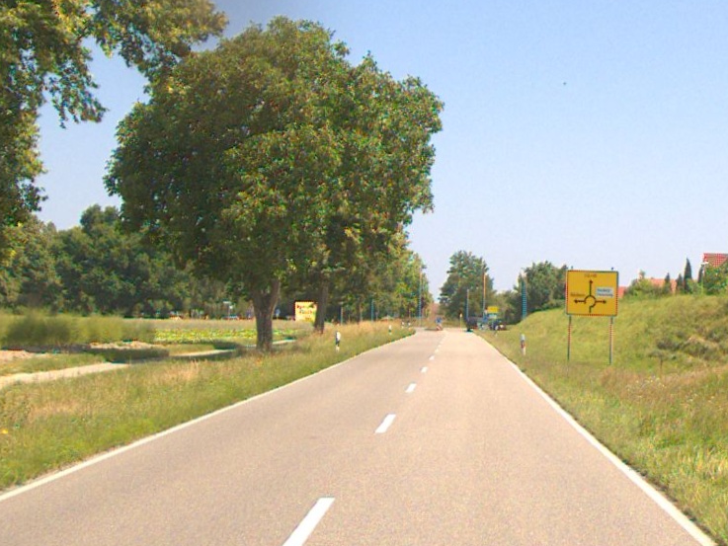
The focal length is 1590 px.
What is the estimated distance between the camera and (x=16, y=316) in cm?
6474

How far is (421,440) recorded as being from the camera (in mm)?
19609

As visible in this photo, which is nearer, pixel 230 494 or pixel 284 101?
pixel 230 494

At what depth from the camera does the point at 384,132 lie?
60.3 meters

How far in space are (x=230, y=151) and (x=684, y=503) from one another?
43186 millimetres

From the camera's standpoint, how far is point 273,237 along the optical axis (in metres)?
54.6

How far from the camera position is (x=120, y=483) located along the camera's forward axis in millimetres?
15054

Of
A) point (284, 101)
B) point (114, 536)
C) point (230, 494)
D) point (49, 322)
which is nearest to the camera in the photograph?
point (114, 536)

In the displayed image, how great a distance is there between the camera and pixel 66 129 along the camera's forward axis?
77.6 ft

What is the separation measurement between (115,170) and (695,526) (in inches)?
1952

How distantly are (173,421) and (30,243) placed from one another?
131 inches

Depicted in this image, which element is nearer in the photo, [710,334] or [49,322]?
[710,334]

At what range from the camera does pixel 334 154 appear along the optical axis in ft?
177

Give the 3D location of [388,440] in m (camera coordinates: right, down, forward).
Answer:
(0.31, 1.96, 19.49)

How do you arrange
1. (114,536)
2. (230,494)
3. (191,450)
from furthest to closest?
(191,450), (230,494), (114,536)

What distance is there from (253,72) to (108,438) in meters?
37.8

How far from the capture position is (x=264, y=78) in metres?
56.0

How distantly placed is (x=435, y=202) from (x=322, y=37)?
8.11 meters

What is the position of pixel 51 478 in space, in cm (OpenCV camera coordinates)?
(-300, 190, 1572)

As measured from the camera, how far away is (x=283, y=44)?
57.2 m

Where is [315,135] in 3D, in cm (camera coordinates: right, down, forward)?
(-160, -436, 5385)

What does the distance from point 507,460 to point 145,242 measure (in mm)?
45690

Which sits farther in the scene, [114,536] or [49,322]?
[49,322]
